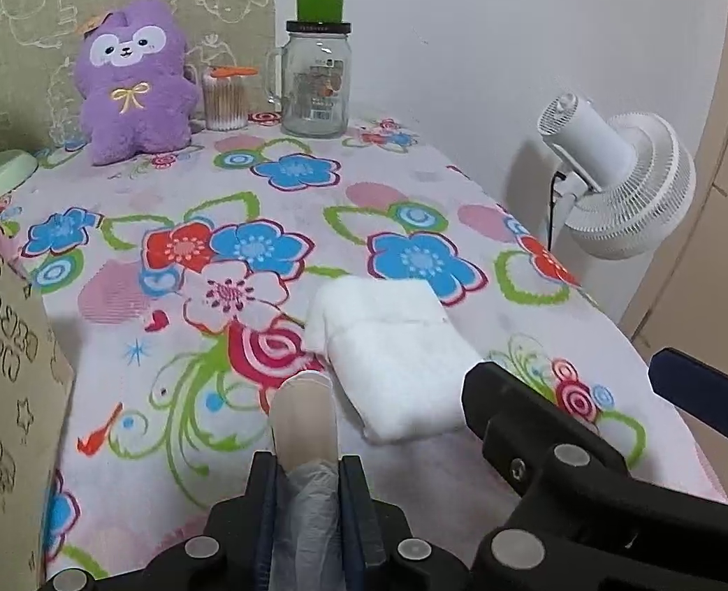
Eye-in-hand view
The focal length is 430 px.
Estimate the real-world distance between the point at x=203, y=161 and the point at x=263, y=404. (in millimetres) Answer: About 312 millimetres
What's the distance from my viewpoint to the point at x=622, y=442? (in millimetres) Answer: About 195 millimetres
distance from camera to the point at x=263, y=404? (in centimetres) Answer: About 18.8 centimetres
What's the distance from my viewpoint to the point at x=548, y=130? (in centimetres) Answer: About 60.9 centimetres
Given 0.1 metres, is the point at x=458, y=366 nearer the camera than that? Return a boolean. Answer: False
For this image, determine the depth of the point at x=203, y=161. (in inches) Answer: About 16.0 inches
